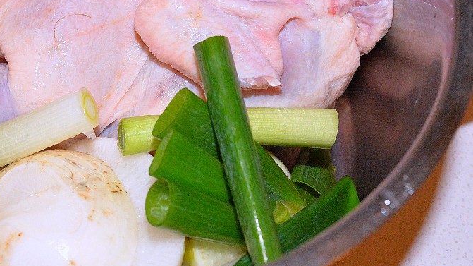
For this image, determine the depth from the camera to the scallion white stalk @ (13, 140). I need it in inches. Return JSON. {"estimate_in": 17.1}
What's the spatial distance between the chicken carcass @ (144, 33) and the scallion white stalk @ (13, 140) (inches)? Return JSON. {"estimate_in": 3.2}
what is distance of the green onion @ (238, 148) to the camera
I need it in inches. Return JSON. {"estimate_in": 15.6}
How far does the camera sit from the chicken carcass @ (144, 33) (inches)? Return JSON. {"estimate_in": 17.5}
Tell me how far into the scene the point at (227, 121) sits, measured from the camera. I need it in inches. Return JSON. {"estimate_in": 15.8}
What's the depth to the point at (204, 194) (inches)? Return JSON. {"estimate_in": 15.8}
